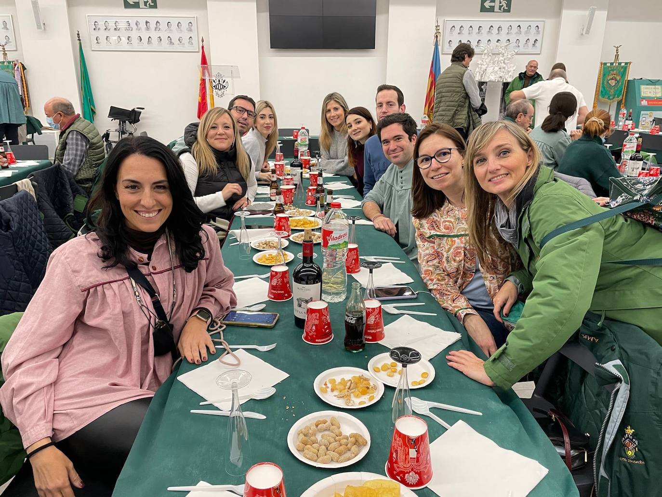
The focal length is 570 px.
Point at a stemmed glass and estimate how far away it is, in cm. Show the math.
Pixel: (235, 424)
Edges: (233, 369), (238, 475)
Size in the image = √((238 − 233)² + (475 − 369)²) = 106 px
Real size ≈ 21.7 cm
Distance from the camera = focal length × real size ÷ size in the image = 570 × 21.7 ÷ 106 = 116.7 cm
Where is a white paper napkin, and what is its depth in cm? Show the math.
Pixel: (216, 368)
Edges: (182, 382), (286, 373)
Size in the image = √((286 − 182)² + (382 − 373)²) = 104 px
Real size ≈ 25.9 cm
Distance from the camera = focal length × real size ÷ size in the image = 570 × 25.9 ÷ 104 = 142.0 cm
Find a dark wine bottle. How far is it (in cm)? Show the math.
Pixel: (306, 281)
Edges: (301, 327), (311, 231)
Size in the image = √((311 − 301)² + (327 − 231)²) = 97 px
Real size ≈ 27.4 cm
Distance from the camera = focal length × real size ÷ size in the image = 570 × 27.4 ÷ 97 = 161.0 cm
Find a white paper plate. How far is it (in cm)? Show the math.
Pixel: (344, 426)
Edges: (287, 438), (369, 434)
Size in the image = √((369 − 287)² + (438 − 434)²) = 82 px
Real size ≈ 17.8 cm
Distance from the camera = focal length × real size ÷ size in the image = 570 × 17.8 ÷ 82 = 123.7 cm
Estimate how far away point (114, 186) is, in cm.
158.7
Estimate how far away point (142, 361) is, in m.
1.58
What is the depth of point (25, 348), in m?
1.40
